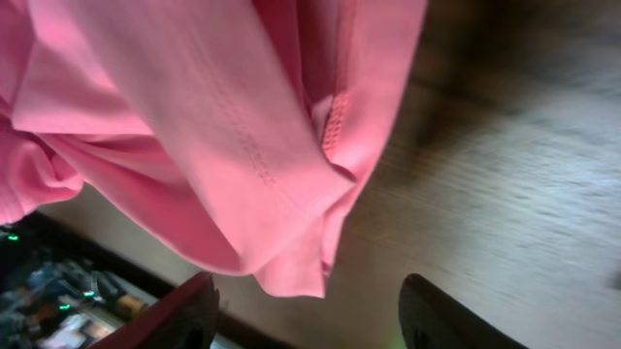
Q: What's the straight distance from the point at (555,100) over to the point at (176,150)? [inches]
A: 3.7 in.
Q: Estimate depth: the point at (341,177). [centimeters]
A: 8.0 cm.
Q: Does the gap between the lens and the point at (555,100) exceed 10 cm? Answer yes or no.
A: No.
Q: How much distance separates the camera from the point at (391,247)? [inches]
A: 5.1 in.
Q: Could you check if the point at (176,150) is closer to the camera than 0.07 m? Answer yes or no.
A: No.
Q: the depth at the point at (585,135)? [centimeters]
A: 7.0 cm.
